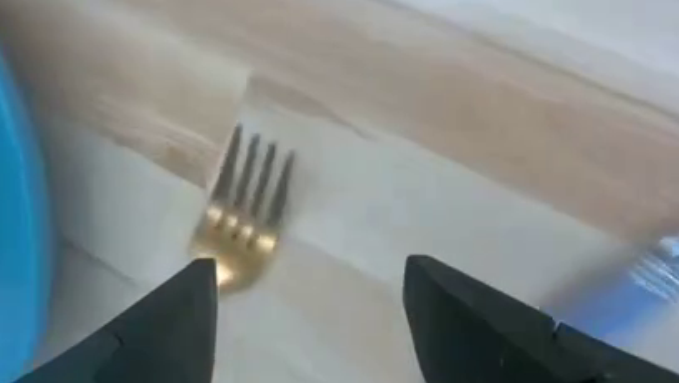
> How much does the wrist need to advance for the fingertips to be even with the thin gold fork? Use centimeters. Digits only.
7.2
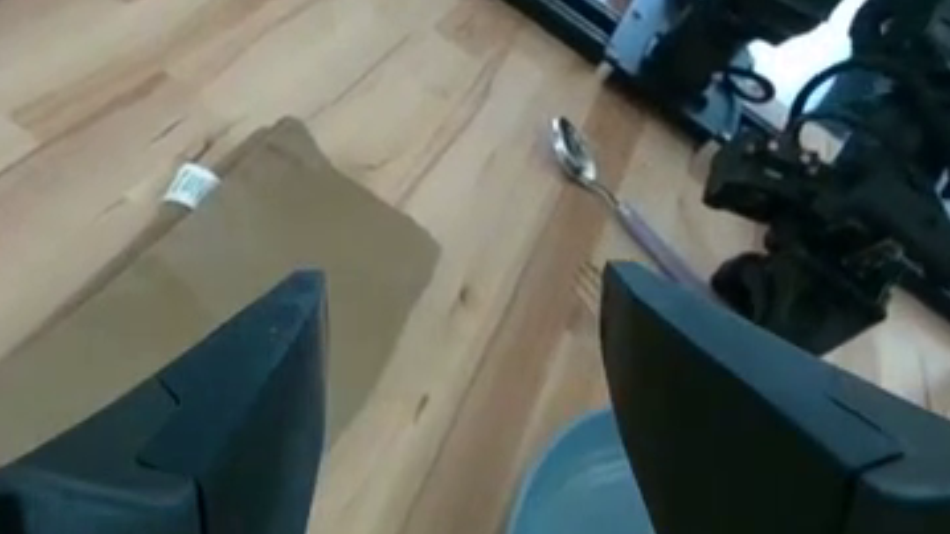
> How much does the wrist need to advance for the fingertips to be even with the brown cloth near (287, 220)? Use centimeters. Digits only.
28.0
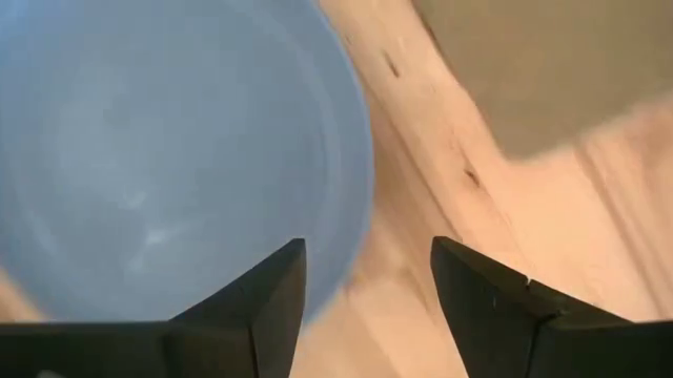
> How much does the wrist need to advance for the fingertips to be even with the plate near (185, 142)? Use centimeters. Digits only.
10.1
